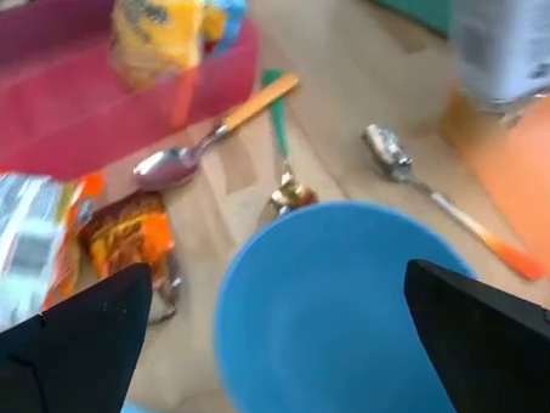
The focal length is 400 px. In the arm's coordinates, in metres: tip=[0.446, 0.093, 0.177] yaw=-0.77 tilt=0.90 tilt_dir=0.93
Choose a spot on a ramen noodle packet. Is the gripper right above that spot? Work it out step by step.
Ramen noodle packet: pixel (13, 278)
Where the gripper would land: (308, 378)
Error right in the picture: about -0.190 m
Error up in the picture: about 0.058 m
Picture right, in the arm's axes = (cos(yaw), sin(yaw)) = (cos(-0.77), sin(-0.77)) = (0.718, -0.696)
Picture up, in the arm's axes = (-sin(yaw), cos(yaw)) = (0.696, 0.718)
Move = error right * picture right + error up * picture up = -0.190 * (0.718, -0.696) + 0.058 * (0.696, 0.718) = (-0.096, 0.174) m
Goal = tip + move = (0.446, 0.093) + (-0.096, 0.174) = (0.350, 0.267) m
Length of the move = sqrt((-0.096)^2 + 0.174^2) = 0.199 m
Lined up (within 0.02 m)? 0.199 >= 0.02, so no
